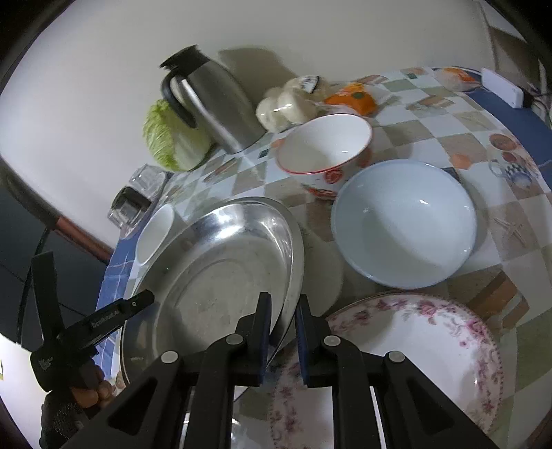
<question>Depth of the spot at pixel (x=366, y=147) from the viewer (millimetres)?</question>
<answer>Maybe 173 millimetres.</answer>
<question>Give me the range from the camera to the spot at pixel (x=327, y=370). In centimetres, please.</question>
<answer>Roughly 6.6 centimetres from the viewpoint.</answer>
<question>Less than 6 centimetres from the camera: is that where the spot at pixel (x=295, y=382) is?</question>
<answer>No.</answer>
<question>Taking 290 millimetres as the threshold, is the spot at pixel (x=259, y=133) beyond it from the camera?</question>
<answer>Yes.</answer>
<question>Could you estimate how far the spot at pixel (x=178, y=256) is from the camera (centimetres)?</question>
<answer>Depth: 25.0 centimetres.</answer>
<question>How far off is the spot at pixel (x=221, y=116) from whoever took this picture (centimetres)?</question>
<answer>Estimated at 37.1 centimetres.</answer>
